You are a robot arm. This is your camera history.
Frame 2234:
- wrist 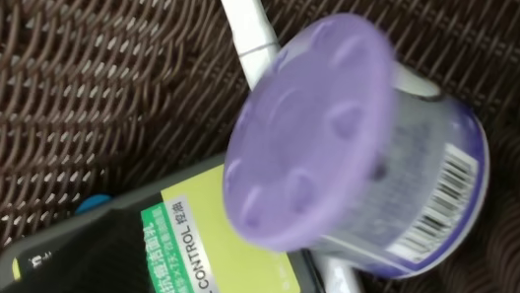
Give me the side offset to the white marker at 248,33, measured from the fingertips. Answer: Left: 2.8 cm.
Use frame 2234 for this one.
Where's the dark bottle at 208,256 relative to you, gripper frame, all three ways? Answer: Left: 3.7 cm / down: 4.7 cm / forward: 4.9 cm.
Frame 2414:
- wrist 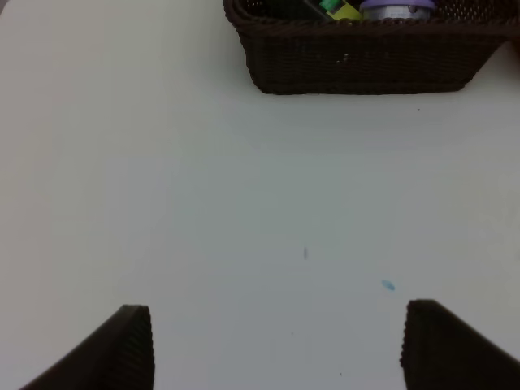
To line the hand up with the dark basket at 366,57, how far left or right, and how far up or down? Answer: Right: 10.1 cm / up: 1.1 cm.
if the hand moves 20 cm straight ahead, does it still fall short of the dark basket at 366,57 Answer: Yes.
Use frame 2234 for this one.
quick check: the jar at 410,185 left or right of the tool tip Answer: Right.
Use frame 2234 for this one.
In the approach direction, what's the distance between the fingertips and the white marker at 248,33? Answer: 10.5 cm.
